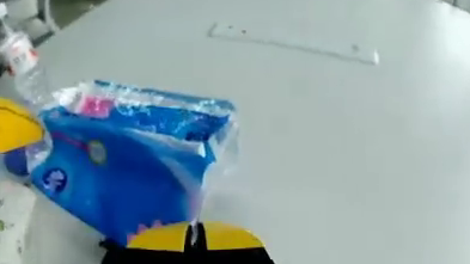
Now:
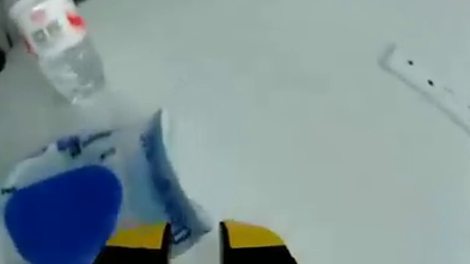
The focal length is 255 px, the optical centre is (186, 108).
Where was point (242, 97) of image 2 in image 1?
[122, 72]
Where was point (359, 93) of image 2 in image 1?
[188, 52]
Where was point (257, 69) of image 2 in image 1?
[130, 60]
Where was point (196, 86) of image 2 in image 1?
[99, 76]
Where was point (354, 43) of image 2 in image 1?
[190, 31]
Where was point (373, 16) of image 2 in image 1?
[209, 12]
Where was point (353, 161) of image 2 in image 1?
[182, 78]
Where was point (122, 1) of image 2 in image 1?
[51, 51]
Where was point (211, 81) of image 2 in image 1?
[106, 72]
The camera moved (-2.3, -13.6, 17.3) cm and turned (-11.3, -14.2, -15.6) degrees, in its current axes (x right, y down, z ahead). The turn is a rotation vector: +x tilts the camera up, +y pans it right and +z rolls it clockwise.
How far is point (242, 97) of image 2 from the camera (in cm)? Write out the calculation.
Match in image 1: (122, 72)
Lens distortion: small
With the camera's turn undone = (122, 72) rotated by (11.3, 14.2, 15.6) degrees = (204, 13)
Parallax in y = 13 - 97 = -84 px
Pixels from centre = 13 - 108 = -95 px
Depth = (focal length × move down - pixels from centre × move ahead) / parallax = (255 × (-13.6) - (-95) × 17.3) / (-84) = (-3468 - (-1643.5)) / (-84) = -1824.5 / (-84) = 21.7 cm
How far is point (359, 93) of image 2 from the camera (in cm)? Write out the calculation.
Match in image 1: (188, 52)
Lens distortion: too large to triangulate
Estimated depth ≈ 19.0 cm
